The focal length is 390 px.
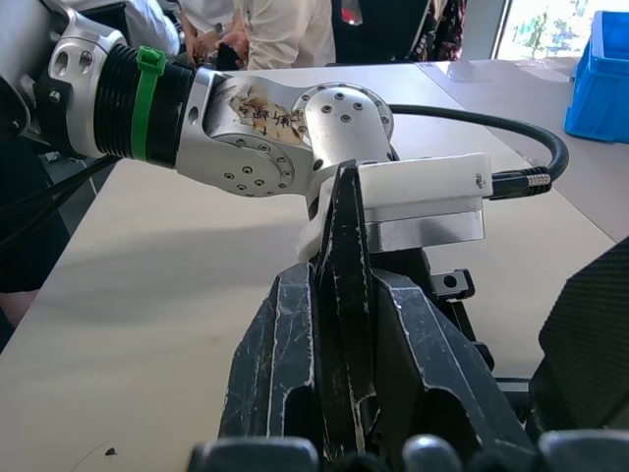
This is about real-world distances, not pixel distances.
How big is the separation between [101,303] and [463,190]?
0.708ft

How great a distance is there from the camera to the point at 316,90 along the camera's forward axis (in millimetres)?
211

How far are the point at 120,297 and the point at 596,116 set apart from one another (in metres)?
0.460

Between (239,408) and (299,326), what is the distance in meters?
0.017

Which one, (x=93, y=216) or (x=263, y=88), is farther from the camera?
(x=93, y=216)

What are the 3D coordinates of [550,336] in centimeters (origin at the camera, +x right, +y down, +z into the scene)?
(6.1, 2.7, 9.9)

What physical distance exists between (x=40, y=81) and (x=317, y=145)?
134 mm

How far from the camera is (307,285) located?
0.080m

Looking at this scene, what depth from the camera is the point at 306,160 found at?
0.667 ft

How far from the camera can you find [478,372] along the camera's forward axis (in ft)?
0.201

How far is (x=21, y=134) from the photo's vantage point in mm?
186

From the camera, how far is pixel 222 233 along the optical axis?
27.8 cm

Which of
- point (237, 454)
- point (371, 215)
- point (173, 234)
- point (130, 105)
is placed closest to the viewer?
point (237, 454)

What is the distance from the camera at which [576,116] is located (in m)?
0.394

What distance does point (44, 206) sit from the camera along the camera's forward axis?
0.798ft

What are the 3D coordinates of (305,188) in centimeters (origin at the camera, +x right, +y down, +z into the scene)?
(-0.6, -2.5, 21.5)

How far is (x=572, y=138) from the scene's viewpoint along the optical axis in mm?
404

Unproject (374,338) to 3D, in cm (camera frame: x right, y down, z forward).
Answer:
(1.2, 2.2, 8.0)

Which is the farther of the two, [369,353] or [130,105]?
[130,105]

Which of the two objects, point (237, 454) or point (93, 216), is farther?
point (93, 216)

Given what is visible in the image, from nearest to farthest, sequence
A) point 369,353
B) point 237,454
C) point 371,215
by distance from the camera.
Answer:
point 237,454, point 369,353, point 371,215

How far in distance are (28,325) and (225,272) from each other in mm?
114

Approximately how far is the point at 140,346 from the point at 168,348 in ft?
0.052
